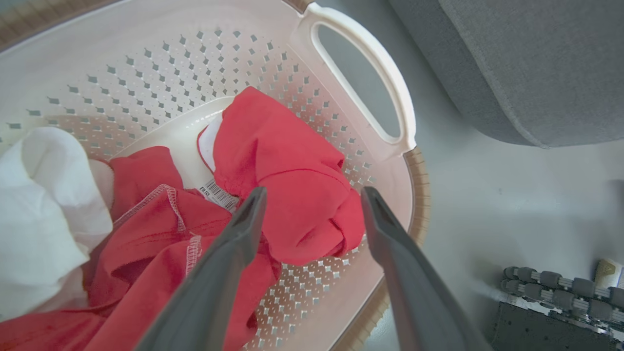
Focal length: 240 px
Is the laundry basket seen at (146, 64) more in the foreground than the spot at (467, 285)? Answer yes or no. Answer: Yes.
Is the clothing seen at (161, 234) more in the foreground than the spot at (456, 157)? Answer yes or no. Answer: Yes.
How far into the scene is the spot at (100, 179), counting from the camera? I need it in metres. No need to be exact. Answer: 0.18
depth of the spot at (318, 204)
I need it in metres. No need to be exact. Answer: 0.15
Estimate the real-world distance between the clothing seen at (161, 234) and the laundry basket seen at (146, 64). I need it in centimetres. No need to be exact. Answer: 13
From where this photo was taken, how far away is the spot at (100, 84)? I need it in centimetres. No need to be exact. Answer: 16
